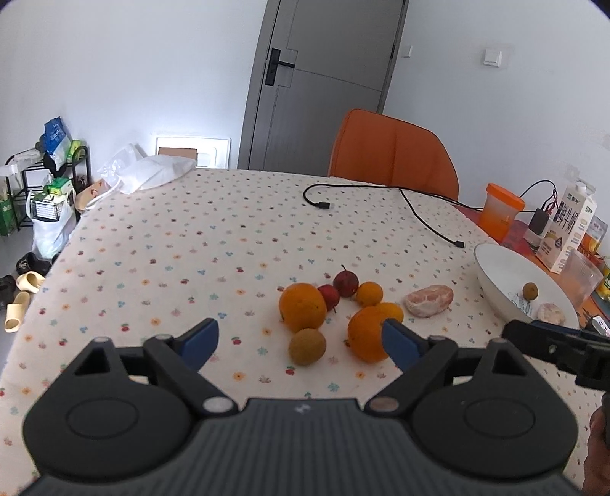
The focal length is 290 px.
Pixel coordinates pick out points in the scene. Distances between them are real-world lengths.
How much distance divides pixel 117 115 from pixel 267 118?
92.0cm

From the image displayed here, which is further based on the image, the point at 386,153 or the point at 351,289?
the point at 386,153

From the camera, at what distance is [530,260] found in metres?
0.50

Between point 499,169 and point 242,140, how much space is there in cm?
137.6

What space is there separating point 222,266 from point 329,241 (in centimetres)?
14.1

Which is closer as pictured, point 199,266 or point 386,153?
point 199,266

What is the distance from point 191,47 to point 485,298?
1.72 meters

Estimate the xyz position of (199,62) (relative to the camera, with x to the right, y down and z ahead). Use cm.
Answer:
(-57.1, -107.9, 124.9)

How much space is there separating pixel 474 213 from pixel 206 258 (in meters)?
0.67

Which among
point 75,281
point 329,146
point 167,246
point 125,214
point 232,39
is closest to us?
point 75,281

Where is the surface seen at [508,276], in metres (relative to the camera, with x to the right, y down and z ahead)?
(0.324, 0.033, 0.359)

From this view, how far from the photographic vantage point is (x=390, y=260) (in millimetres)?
342

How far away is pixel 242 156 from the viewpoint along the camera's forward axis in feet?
5.38

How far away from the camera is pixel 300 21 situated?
48.23 inches

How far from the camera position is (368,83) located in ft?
5.09

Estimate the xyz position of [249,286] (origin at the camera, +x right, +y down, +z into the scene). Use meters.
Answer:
(-0.048, 0.028, 0.257)

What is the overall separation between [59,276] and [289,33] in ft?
5.50

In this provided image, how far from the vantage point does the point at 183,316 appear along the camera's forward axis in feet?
0.69

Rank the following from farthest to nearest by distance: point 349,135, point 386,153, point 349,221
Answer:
1. point 386,153
2. point 349,135
3. point 349,221

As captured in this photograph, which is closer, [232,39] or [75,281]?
[75,281]

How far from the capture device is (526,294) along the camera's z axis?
32.5cm

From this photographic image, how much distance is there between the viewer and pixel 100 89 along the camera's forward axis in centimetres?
112.4

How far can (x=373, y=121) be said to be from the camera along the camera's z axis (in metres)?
0.77
